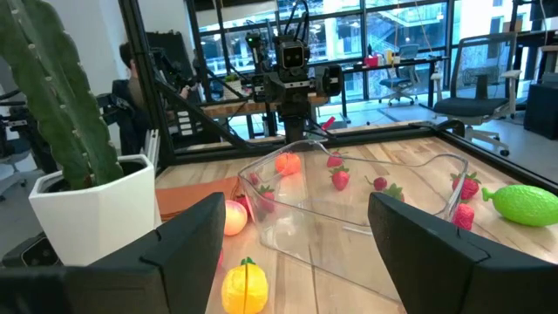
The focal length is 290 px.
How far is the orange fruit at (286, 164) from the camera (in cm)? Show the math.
Physical size: about 4.7 cm
Endpoints: (275, 164), (300, 164)
Size in the image = 300 - 275 = 25 px
Depth = focal length * physical size / size in the image = 290 * 4.7 / 25 = 54.5 cm
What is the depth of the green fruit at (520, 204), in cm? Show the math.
Physical size: about 4.9 cm
Endpoints: (520, 185), (520, 222)
Size in the image = 222 - 185 = 37 px
Depth = focal length * physical size / size in the image = 290 * 4.9 / 37 = 38.4 cm
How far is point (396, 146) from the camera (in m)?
0.711
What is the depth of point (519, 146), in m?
2.576
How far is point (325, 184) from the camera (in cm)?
50.2
